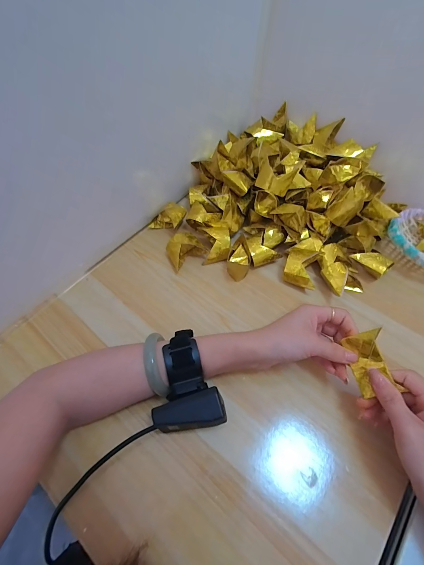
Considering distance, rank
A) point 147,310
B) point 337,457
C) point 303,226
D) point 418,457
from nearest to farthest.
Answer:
point 418,457, point 337,457, point 147,310, point 303,226

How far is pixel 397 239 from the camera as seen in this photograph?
0.396m

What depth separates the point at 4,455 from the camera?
0.620ft

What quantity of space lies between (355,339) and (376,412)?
7.4 centimetres

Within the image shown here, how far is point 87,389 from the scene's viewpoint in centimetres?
25.6

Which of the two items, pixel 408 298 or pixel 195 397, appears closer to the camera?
pixel 195 397

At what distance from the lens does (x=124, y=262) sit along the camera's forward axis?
416mm

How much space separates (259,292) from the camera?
393 mm

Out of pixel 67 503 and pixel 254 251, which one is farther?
pixel 254 251

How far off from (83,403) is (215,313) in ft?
0.615

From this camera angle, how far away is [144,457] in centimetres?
28.5

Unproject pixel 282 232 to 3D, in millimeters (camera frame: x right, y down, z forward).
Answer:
(108, -76, 417)

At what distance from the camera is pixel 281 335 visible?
283 mm

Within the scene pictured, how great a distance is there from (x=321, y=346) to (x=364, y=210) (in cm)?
26.4

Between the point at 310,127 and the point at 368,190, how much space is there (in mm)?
146

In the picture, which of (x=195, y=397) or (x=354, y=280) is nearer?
(x=195, y=397)

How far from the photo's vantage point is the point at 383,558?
0.787ft

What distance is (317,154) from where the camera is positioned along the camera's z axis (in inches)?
16.90

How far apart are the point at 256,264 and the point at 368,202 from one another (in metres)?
0.201

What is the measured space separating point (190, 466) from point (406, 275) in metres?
0.384

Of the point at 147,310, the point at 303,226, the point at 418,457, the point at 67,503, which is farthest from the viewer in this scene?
the point at 303,226

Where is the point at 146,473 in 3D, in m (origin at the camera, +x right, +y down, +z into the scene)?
(-0.064, 0.190, 0.274)

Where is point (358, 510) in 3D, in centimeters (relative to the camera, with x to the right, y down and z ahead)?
(14.0, 21.7, 26.2)
